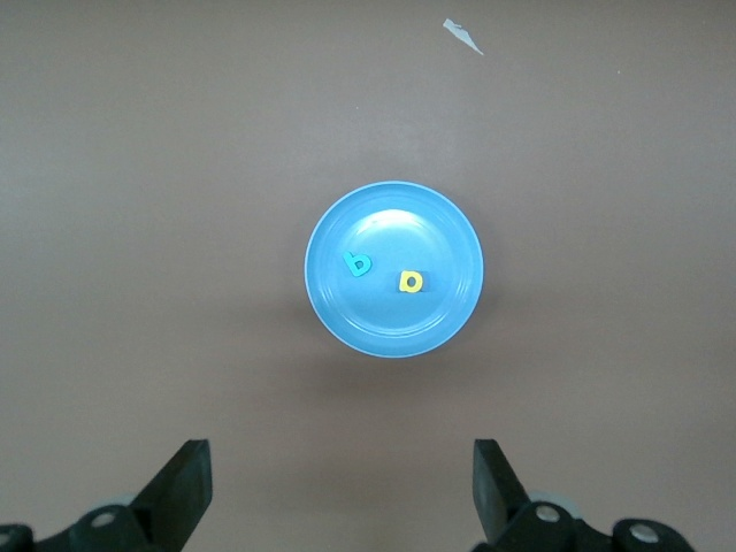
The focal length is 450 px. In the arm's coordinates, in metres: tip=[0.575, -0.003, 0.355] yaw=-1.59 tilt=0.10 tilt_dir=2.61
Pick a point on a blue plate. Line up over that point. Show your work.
Blue plate: at (395, 259)
Spot straight below the gripper: (377, 281)
Offset right in the picture ≈ 0.021 m
Offset up in the picture ≈ 0.025 m
Picture right, in the arm's axes = (cos(yaw), sin(yaw)) = (cos(-1.59), sin(-1.59)) = (-0.019, -1.000)
Picture up, in the arm's axes = (-sin(yaw), cos(yaw)) = (1.000, -0.019)
Move = offset right × picture right + offset up × picture up = 0.021 × (-0.019, -1.000) + 0.025 × (1.000, -0.019) = (0.025, -0.021) m
Goal = tip + move = (0.575, -0.003) + (0.025, -0.021) = (0.600, -0.024) m
Distance to move = √(0.025² + (-0.021)²) = 0.033 m
Already lined up (within 0.02 m)? 0.033 ≥ 0.02, so no
